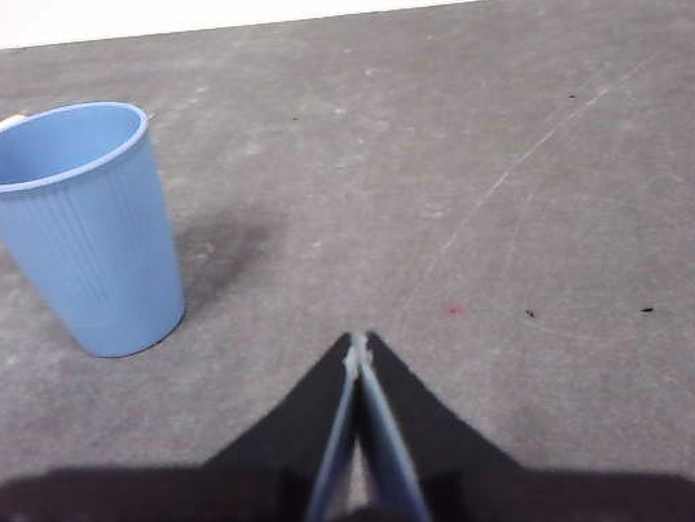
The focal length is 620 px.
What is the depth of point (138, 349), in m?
0.312
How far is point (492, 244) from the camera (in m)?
0.346
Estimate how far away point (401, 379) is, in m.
0.106
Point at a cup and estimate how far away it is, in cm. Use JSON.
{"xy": [65, 185], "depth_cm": 25.0}
